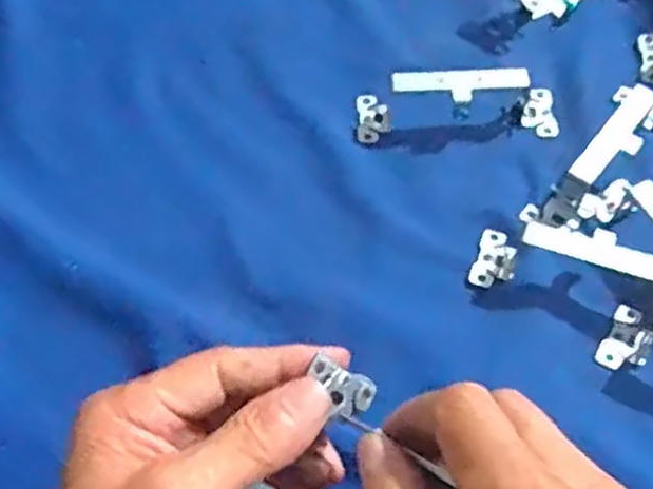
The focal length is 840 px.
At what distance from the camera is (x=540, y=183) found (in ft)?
1.393

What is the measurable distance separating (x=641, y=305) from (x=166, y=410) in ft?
0.731

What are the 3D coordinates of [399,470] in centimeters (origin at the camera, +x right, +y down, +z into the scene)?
(2.3, 7.3, 26.9)

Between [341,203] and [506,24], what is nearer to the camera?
[341,203]

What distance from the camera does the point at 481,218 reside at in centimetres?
41.3

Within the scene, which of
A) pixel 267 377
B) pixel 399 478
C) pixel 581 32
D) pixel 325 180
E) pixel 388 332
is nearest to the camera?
pixel 399 478

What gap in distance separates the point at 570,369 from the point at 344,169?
15.3 centimetres

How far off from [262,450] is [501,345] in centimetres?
14.9

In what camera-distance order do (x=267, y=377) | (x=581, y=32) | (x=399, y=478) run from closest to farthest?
(x=399, y=478)
(x=267, y=377)
(x=581, y=32)

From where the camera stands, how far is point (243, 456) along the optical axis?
10.72 inches

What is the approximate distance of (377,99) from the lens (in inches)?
18.09

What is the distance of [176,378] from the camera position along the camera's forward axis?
0.294m

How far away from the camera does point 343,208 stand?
0.425m

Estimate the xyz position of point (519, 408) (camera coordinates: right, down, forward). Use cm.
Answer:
(6.2, 5.3, 26.8)

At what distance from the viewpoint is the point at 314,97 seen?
1.529 feet

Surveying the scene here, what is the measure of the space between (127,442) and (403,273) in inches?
6.58

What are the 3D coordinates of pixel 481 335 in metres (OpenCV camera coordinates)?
(0.072, 0.042, 0.385)

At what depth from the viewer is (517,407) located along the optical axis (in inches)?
10.55

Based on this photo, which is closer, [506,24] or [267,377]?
[267,377]

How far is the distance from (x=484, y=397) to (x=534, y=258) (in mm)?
155

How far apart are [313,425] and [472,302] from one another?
0.438ft

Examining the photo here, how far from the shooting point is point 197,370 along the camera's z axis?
29.5 cm

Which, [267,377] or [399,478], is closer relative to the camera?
[399,478]
